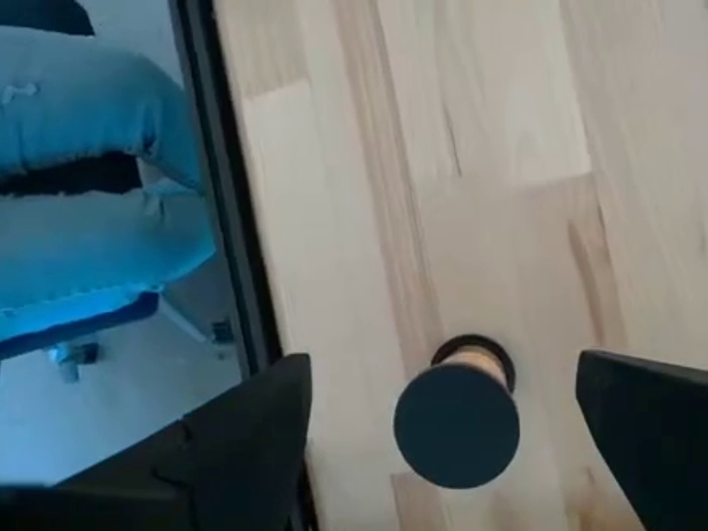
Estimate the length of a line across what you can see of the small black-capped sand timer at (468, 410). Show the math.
True size ≈ 4.4 cm
Opposite edges: (395, 417), (517, 407)
Size in pixels = √((517 − 395)² + (417 − 407)²) = 122 px
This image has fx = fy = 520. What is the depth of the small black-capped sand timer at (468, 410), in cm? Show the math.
Depth = focal length × true size ÷ size in pixels = 520 × 4.4 ÷ 122 = 18.8 cm
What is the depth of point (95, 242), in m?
0.68
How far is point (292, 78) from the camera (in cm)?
30.2
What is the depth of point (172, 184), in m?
0.77
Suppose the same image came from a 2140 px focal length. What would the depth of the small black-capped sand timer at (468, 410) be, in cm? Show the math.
Depth = focal length × true size ÷ size in pixels = 2140 × 4.4 ÷ 122 = 77.2 cm
